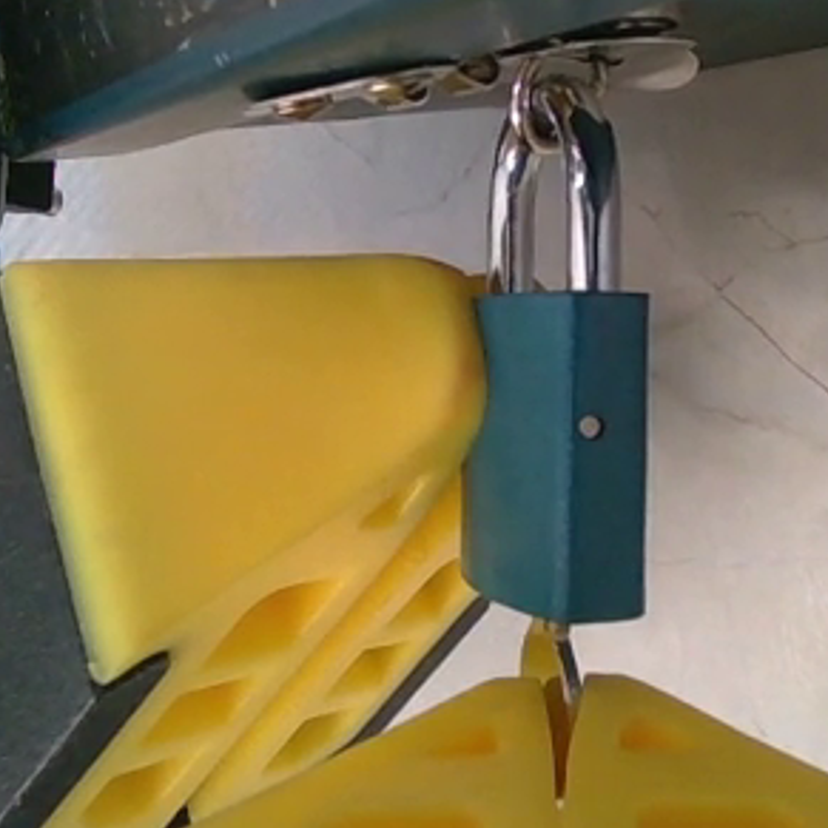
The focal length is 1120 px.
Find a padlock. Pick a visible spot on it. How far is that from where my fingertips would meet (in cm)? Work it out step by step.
Where the fingertips would meet: pixel (556, 741), depth ≈ 9.3 cm
Padlock: pixel (556, 473), depth ≈ 8.3 cm
Forward = object depth − fingertip depth = 8.3 − 9.3 = -1.0 cm
Right of the fingertips ≈ 0.0 cm
Down from the fingertips ≈ -2.4 cm
Distance = √(forward² + right² + down²) = √((-1.0)² + 0.0² + (-2.4)²) = 2.6 cm
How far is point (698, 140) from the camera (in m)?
0.145
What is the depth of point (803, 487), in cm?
13.9
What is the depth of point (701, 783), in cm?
7.3
